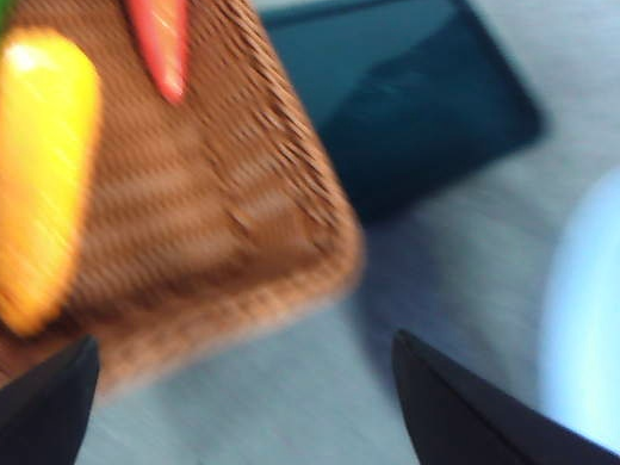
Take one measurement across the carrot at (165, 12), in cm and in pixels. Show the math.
Actual size ≈ 3.5 cm
Endpoints: (130, 19), (188, 9)
Apparent size = sqrt((188 - 130)^2 + (19 - 9)^2) = 59 px
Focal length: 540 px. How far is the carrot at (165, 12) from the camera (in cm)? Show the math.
Distance from the camera = focal length * actual size / apparent size = 540 * 3.5 / 59 = 32.0 cm
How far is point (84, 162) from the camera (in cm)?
25.4
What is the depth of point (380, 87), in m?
0.41
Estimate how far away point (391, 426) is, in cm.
31.0
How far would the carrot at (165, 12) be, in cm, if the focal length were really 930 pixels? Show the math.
Distance from the camera = focal length * actual size / apparent size = 930 * 3.5 / 59 = 55.2 cm
